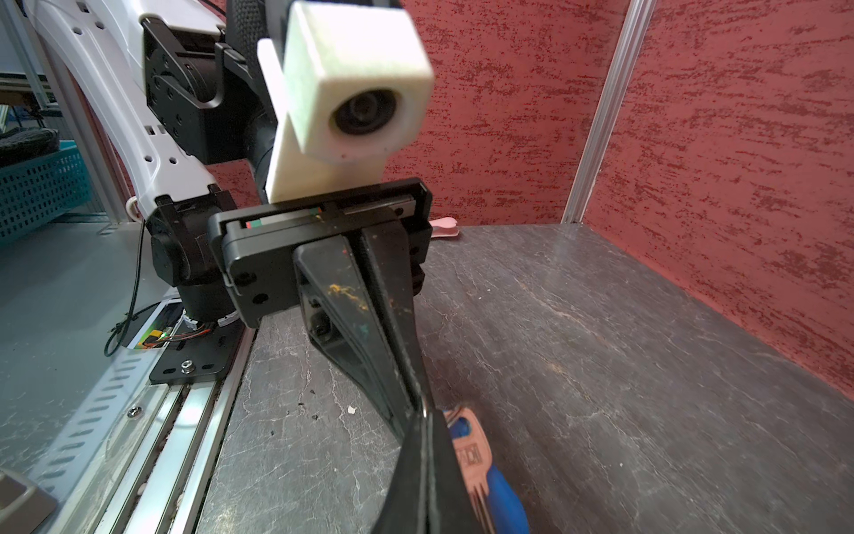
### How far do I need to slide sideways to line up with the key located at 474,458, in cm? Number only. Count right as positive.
+1.7

